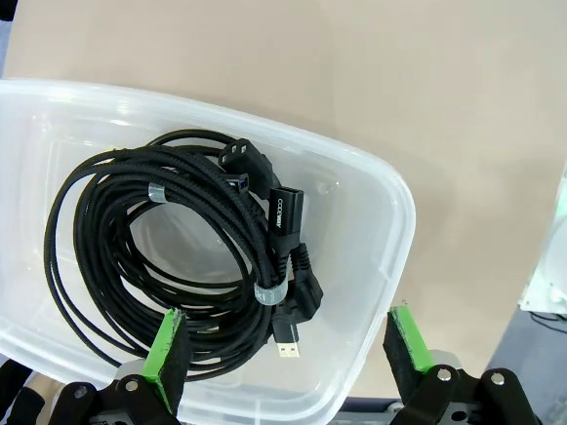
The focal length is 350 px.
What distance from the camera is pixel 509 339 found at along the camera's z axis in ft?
4.586

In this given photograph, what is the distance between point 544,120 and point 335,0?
24.1 cm

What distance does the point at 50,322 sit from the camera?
25.3cm

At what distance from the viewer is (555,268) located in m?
0.457

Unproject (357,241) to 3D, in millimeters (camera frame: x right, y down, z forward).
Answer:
(67, 26, 315)

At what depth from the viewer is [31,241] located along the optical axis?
28.8cm

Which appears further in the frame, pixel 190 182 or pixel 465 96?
pixel 465 96

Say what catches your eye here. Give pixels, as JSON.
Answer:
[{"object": "cables", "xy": [172, 250]}, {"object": "clear plastic tub", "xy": [372, 308]}, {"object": "USB plug", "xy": [286, 347]}]

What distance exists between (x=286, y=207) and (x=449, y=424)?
0.143 m

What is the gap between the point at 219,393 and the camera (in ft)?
0.810

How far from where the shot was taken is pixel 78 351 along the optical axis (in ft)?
0.781

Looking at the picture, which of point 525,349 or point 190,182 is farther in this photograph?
point 525,349

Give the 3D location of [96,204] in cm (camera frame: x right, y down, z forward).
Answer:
(-12.4, -0.6, 21.2)

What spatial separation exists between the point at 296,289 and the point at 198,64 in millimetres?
200

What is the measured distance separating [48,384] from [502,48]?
163.1 centimetres

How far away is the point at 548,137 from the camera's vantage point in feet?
0.957

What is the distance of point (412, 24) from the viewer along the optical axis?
26.3cm

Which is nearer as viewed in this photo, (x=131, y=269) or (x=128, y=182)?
(x=128, y=182)
